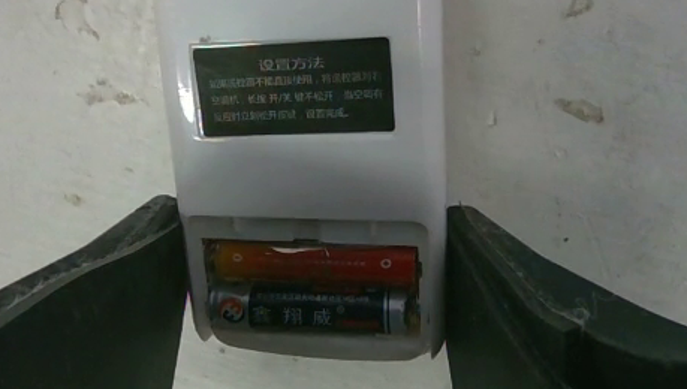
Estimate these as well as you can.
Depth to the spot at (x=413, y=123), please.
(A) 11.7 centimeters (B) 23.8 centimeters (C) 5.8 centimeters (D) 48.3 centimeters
(A) 11.7 centimeters
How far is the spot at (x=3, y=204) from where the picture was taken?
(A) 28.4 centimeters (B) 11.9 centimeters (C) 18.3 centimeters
(C) 18.3 centimeters
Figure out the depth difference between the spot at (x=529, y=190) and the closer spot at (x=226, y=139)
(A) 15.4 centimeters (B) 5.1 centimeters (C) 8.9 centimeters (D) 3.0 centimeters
(D) 3.0 centimeters
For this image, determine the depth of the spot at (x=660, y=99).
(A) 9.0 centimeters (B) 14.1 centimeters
(B) 14.1 centimeters
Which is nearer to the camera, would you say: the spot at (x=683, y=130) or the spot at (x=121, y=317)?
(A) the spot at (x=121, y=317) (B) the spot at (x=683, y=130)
(A) the spot at (x=121, y=317)
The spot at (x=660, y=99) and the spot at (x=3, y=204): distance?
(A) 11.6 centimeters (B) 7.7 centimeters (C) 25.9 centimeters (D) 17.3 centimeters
(D) 17.3 centimeters
